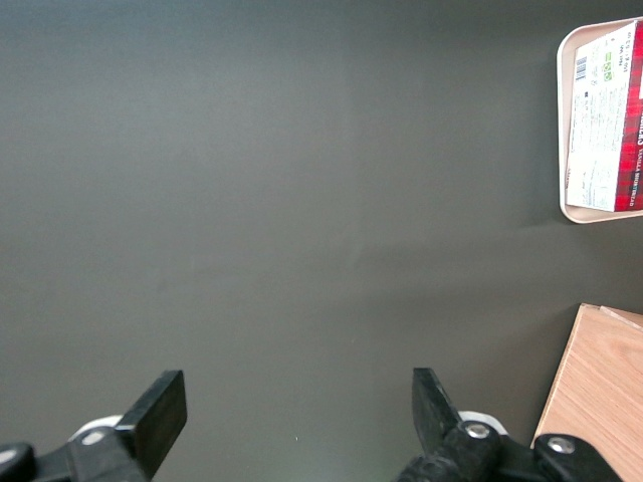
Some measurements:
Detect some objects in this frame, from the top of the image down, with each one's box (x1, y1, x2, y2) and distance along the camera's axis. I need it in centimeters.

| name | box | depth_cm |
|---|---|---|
| beige plastic tray | [557, 17, 643, 224] | 49.4 |
| red and white box | [566, 20, 643, 212] | 45.0 |
| light wooden box | [535, 304, 643, 482] | 52.2 |

